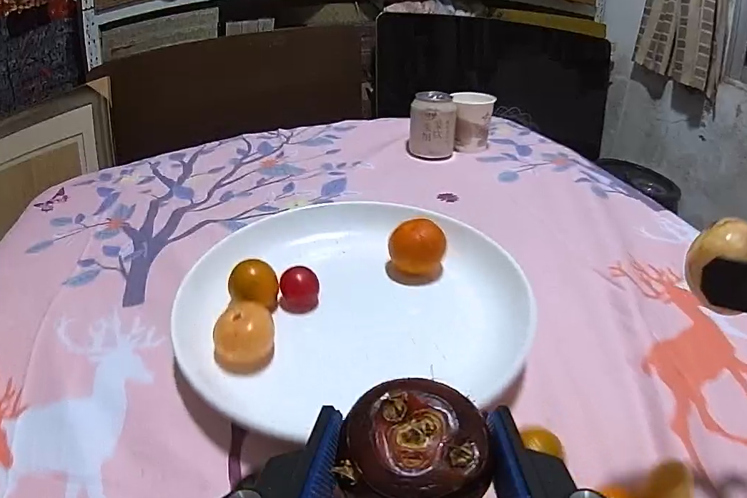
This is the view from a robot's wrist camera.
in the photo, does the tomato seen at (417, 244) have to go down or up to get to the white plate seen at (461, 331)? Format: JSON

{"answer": "down"}

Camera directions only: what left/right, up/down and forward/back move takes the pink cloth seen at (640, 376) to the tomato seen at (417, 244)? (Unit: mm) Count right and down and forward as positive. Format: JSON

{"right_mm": -163, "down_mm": -101, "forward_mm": 53}

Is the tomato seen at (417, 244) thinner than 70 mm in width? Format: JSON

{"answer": true}

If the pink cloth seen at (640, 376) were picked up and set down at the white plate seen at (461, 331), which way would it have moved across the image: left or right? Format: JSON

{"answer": "left"}

